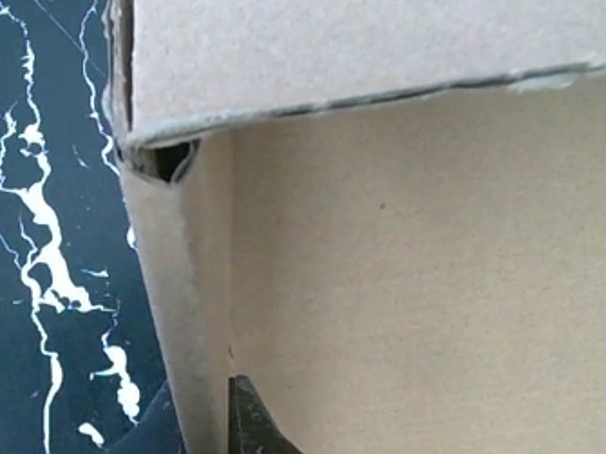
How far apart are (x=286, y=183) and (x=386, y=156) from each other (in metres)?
0.023

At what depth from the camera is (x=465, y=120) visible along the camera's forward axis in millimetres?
160

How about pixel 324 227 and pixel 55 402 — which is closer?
pixel 324 227

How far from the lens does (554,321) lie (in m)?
0.181

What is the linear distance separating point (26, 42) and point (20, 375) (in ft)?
0.498

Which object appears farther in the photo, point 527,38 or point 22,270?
point 22,270

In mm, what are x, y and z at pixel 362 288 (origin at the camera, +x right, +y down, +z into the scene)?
(14, 15, 171)

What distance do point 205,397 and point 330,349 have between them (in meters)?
0.084

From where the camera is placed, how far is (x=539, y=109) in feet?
0.526

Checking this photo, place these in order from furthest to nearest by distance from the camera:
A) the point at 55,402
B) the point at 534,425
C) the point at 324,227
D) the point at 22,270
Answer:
the point at 22,270 > the point at 55,402 > the point at 534,425 > the point at 324,227

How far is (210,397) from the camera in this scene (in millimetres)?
95

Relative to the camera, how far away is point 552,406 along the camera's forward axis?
0.192m

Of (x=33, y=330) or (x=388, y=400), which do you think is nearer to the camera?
(x=388, y=400)

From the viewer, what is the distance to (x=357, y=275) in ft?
0.558

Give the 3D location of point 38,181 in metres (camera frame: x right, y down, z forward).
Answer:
(-0.111, -0.019, 0.291)

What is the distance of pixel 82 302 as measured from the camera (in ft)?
0.887

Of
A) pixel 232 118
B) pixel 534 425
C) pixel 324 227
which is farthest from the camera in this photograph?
pixel 534 425

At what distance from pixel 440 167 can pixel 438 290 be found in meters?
0.030

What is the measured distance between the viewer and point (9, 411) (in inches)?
10.13

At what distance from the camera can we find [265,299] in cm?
16.8

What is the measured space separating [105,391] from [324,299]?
126 mm

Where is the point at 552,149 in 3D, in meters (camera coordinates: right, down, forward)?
(0.054, -0.017, 0.163)

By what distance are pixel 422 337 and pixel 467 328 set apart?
0.011 m
